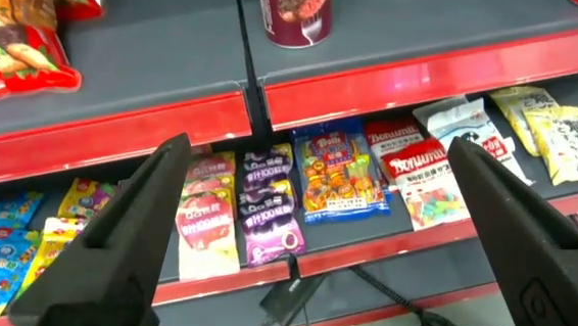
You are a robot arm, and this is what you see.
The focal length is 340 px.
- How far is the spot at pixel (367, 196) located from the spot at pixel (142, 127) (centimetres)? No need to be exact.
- ~46 centimetres.
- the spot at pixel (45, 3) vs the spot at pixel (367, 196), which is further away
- The spot at pixel (367, 196).
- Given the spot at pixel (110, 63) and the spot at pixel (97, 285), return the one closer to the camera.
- The spot at pixel (97, 285).
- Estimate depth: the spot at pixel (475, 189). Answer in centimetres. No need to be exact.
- ~11 centimetres.
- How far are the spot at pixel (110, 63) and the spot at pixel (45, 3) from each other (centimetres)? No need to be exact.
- ~10 centimetres.
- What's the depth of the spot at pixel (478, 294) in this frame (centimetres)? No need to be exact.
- ~99 centimetres.
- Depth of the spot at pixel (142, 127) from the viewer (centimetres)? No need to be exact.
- ~29 centimetres.
